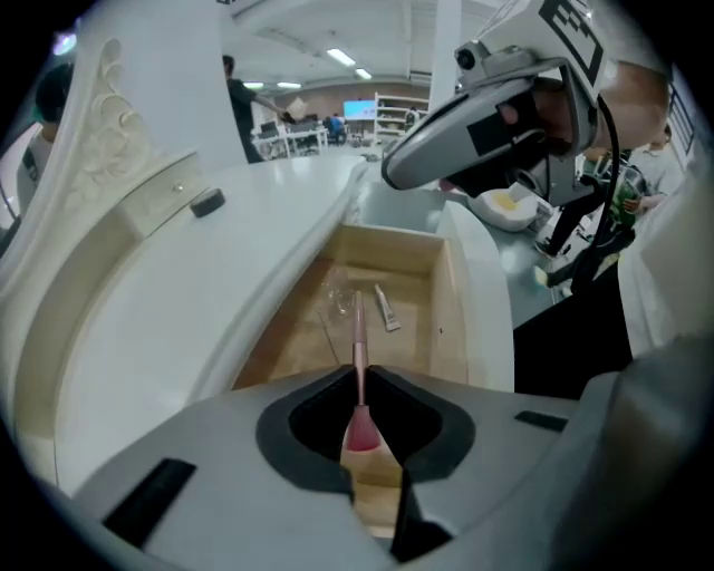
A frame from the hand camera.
> Of the two, the slim pink stick near (357, 336) and the small tube near (387, 307), which one is farther back?
The small tube
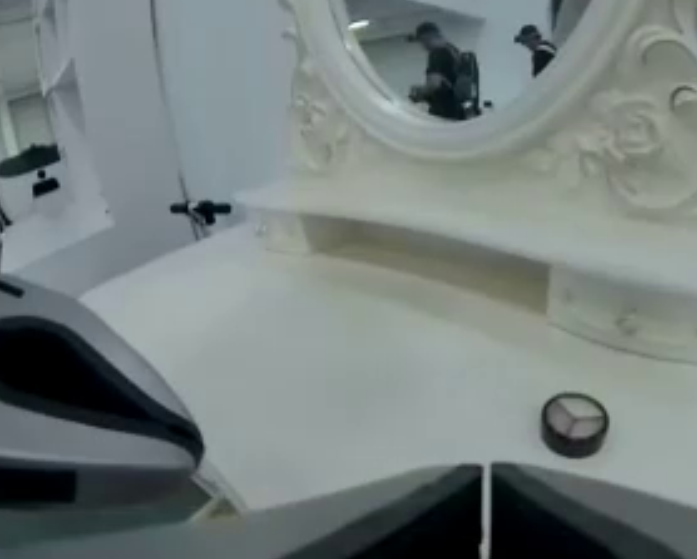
> Of the two, the small drawer near (623, 312) and the spot at (525, 449), which one is farther back?
The small drawer near (623, 312)
